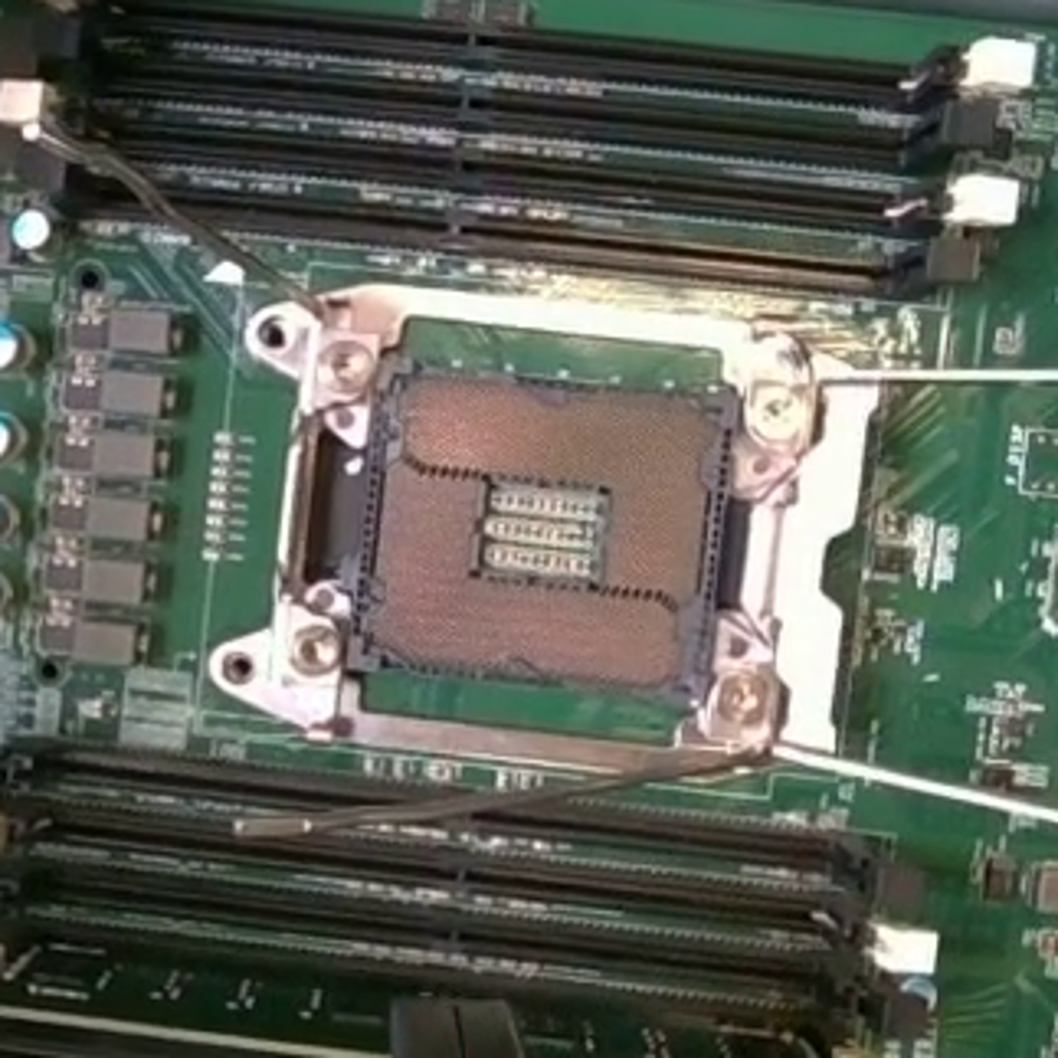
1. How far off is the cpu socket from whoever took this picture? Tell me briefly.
I'd estimate 214 millimetres.
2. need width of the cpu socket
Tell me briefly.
That'd be about 58 millimetres.
